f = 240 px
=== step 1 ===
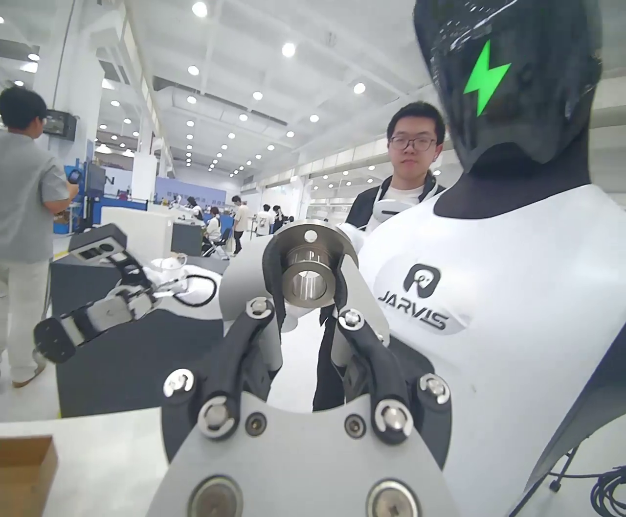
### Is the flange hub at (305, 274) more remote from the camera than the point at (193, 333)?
no

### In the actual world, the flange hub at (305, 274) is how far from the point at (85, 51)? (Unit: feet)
roughly 24.9 ft

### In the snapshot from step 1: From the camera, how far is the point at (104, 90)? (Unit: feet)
roughly 18.6 ft

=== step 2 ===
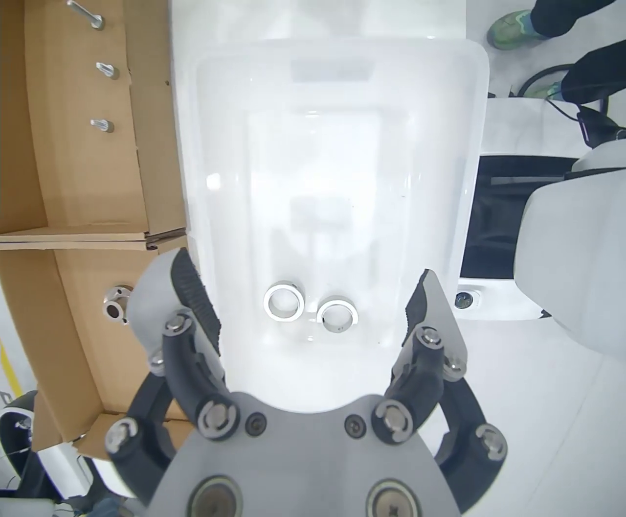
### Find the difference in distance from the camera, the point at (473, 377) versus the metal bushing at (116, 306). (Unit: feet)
roughly 2.4 ft

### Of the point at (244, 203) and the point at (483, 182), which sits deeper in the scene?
the point at (483, 182)

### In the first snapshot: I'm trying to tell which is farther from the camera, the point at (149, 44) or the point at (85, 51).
the point at (149, 44)

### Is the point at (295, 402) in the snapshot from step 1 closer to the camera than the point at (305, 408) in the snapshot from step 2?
no

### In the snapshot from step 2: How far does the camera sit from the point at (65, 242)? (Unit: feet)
roughly 0.7 ft

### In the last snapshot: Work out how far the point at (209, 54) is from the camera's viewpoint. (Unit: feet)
roughly 0.7 ft

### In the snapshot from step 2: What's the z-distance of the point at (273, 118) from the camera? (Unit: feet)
roughly 0.8 ft

